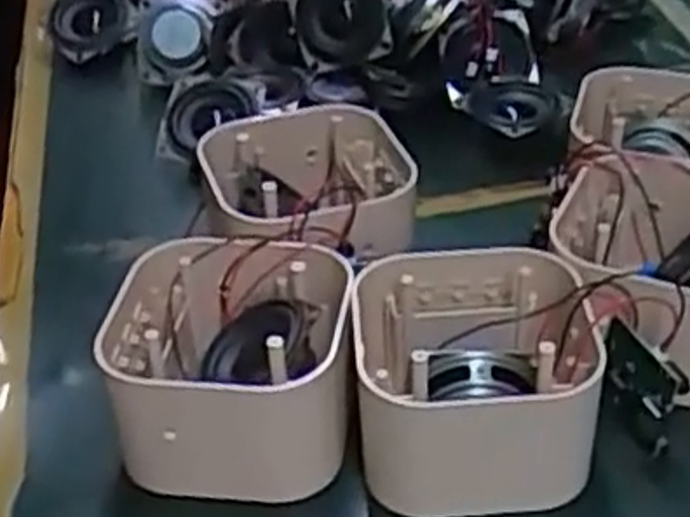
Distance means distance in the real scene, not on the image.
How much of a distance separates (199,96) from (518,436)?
308 mm

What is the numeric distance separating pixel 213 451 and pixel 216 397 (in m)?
0.03

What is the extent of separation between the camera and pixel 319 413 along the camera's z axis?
1.358 ft

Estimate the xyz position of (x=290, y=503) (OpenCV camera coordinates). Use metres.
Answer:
(-0.021, 0.092, 0.431)

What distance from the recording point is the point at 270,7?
2.236 ft

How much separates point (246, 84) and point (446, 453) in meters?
0.30

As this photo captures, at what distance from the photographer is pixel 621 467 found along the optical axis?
1.447 ft

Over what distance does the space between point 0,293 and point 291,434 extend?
7.57 inches

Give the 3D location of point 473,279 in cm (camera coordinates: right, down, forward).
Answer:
(5.2, 0.9, 46.3)

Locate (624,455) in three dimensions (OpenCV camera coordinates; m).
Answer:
(0.110, 0.077, 0.446)

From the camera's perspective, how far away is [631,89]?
563 mm

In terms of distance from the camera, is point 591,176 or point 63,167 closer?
point 591,176

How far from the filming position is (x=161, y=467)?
1.411 ft

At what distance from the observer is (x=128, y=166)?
63.7 centimetres

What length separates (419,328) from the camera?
0.45 metres

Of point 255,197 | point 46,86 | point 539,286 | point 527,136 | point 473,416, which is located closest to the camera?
point 473,416

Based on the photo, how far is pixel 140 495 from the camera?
1.445ft

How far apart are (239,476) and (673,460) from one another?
0.542ft

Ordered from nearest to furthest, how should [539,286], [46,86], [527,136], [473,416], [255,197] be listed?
[473,416] < [539,286] < [255,197] < [527,136] < [46,86]

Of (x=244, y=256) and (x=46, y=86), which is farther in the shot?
(x=46, y=86)

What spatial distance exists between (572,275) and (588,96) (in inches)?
6.44

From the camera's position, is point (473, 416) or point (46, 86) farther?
point (46, 86)

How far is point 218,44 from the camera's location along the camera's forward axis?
67.1cm
